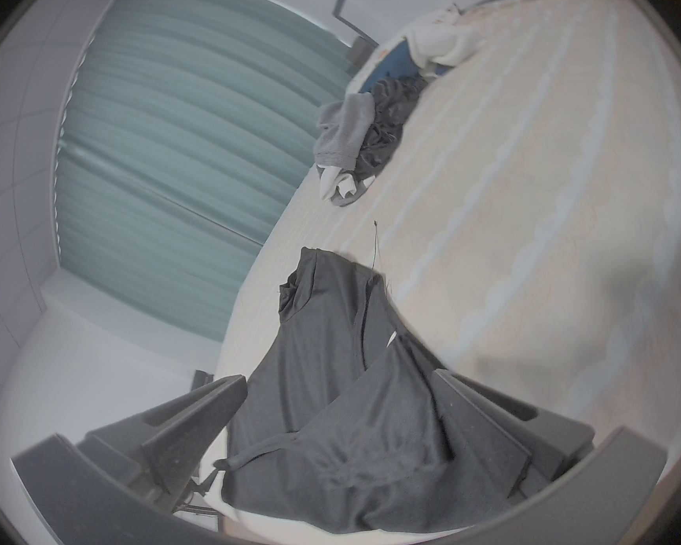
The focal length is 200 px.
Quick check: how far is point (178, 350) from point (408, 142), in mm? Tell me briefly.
Going straight from point (178, 350) to point (408, 142) covers 2862 mm.
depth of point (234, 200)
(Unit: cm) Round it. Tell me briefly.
Seen from the camera, point (234, 200) lies at a depth of 145 cm.
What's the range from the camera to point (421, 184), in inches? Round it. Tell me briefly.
Relative to the camera, point (421, 184) sits at a depth of 9 in.
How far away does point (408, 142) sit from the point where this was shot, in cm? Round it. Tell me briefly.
Seen from the camera, point (408, 142) lies at a depth of 30 cm.
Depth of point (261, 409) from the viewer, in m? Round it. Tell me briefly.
In camera coordinates, point (261, 409) has a depth of 0.33 m.
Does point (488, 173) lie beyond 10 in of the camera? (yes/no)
no
